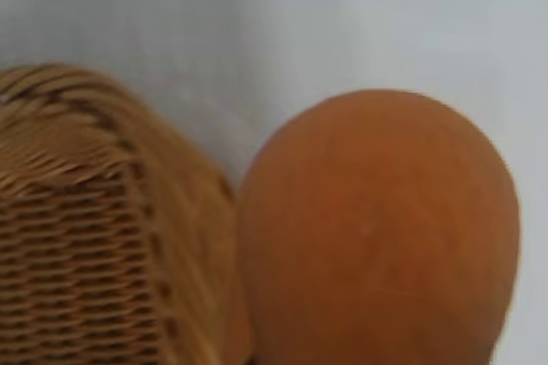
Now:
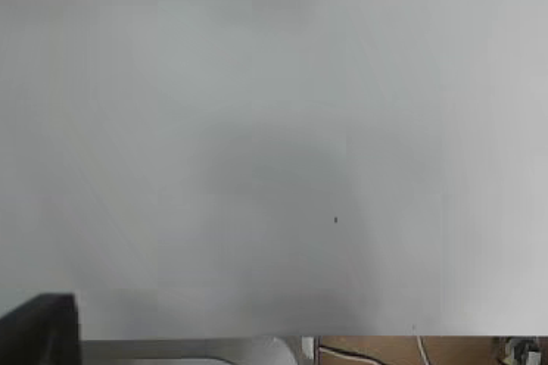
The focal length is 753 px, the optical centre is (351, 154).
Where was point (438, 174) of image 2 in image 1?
out of view
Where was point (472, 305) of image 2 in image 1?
out of view
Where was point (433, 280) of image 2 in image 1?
out of view
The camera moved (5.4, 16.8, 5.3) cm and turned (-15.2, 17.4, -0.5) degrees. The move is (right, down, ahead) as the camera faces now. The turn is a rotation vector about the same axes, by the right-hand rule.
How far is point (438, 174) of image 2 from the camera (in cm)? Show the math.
Same point in image 1: out of view, so can't triangulate
Estimated depth ≈ 28.4 cm
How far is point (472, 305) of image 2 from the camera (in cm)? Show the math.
Same point in image 1: out of view, so can't triangulate
Estimated depth ≈ 30.2 cm
